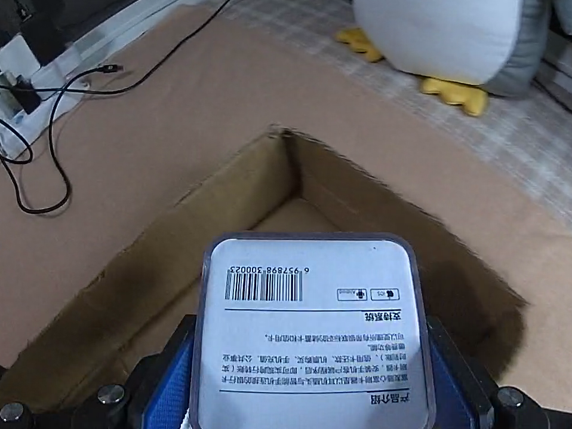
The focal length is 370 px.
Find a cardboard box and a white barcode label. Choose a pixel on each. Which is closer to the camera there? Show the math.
Cardboard box: pixel (285, 181), depth ≈ 23.5 cm
White barcode label: pixel (249, 284), depth ≈ 10.2 cm
Compare the depths: 10.2 < 23.5
Answer: white barcode label
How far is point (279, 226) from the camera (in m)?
0.239
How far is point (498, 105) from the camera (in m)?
0.279
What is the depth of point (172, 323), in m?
0.218
